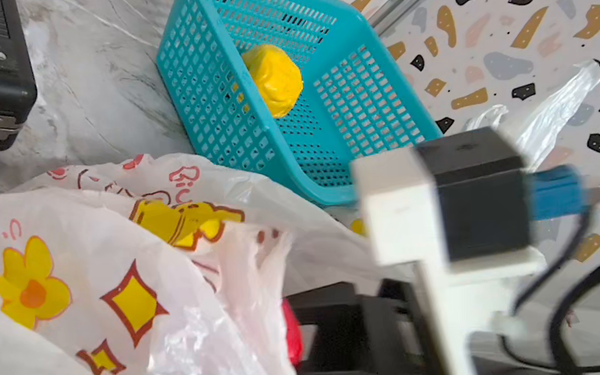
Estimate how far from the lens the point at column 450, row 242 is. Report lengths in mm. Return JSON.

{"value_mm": 157}

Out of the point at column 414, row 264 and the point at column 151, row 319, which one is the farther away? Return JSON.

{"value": "point at column 414, row 264"}

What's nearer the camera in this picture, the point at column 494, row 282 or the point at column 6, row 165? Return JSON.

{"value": "point at column 494, row 282"}

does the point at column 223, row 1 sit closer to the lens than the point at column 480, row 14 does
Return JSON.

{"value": true}

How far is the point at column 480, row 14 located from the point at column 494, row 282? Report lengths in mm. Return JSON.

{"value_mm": 757}

